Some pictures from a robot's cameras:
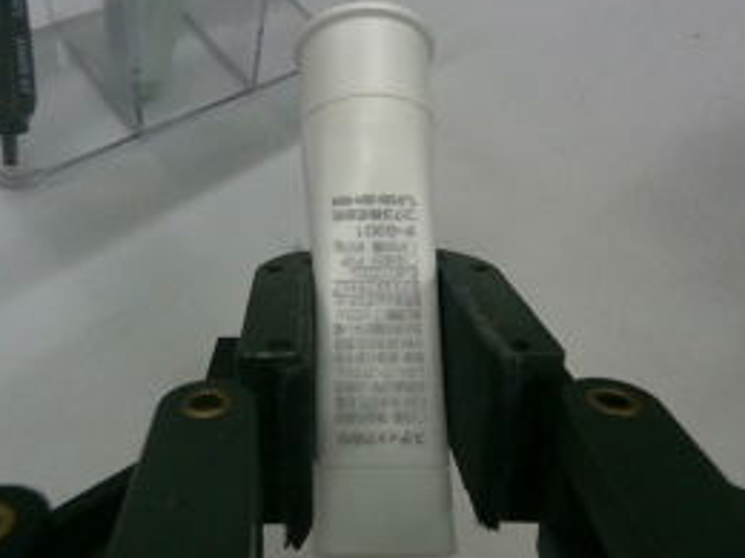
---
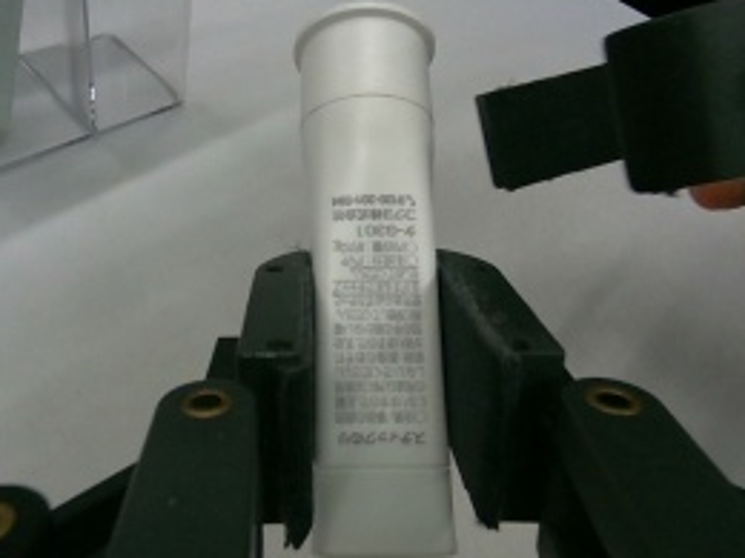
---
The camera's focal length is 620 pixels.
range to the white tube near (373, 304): 8 cm
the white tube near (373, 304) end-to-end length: 8 cm
